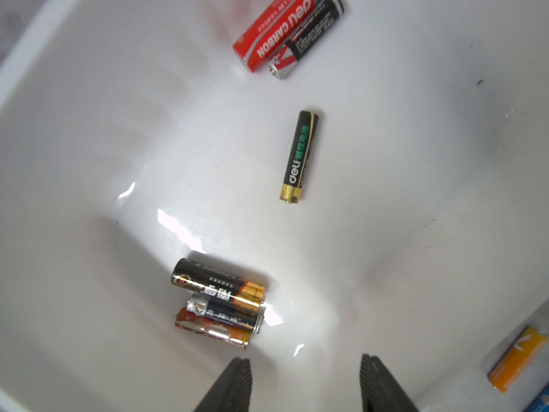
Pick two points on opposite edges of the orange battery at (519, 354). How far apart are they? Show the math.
True size: about 4.2 cm
Opposite edges: (494, 386), (538, 332)
Apparent size = sqrt((538 - 494)^2 + (386 - 332)^2) = 70 px
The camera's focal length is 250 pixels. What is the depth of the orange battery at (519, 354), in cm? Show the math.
Distance from the camera = focal length * true size / apparent size = 250 * 4.2 / 70 = 15.0 cm
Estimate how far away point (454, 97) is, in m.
0.134
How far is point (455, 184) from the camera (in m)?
0.143
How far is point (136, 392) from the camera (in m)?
0.115
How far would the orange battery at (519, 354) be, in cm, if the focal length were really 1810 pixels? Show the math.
Distance from the camera = focal length * true size / apparent size = 1810 * 4.2 / 70 = 108.6 cm
